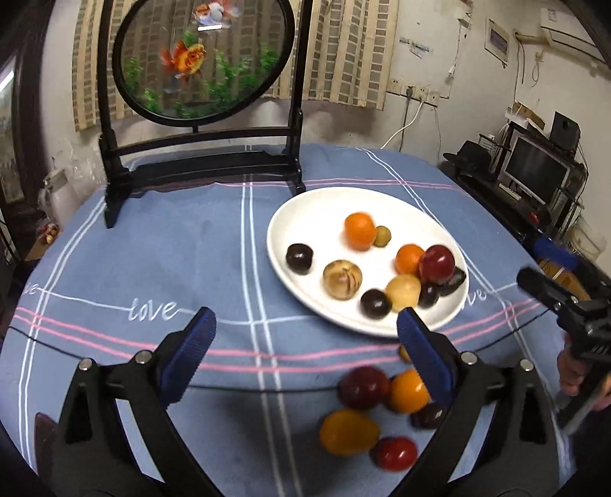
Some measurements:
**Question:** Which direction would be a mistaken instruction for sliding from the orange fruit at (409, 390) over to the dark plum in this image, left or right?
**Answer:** right

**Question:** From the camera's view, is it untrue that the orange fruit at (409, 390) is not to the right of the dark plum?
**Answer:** yes

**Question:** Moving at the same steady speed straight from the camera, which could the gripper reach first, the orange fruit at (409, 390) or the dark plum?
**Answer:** the orange fruit

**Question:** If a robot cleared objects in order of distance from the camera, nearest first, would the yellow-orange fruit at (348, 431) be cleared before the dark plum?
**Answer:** yes

